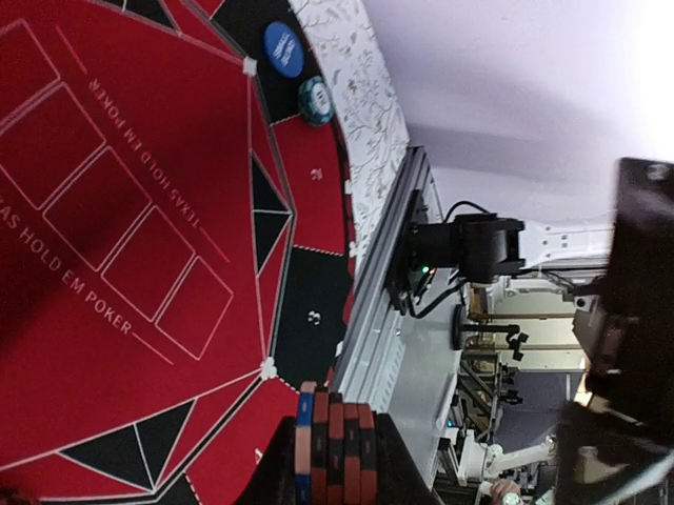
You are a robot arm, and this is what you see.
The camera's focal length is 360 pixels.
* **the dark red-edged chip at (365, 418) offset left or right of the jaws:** 0.7 centimetres right
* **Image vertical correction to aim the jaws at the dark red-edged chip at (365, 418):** up
